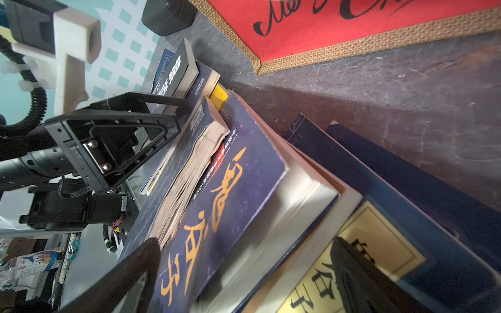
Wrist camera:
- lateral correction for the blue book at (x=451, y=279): Right by 3.2 inches
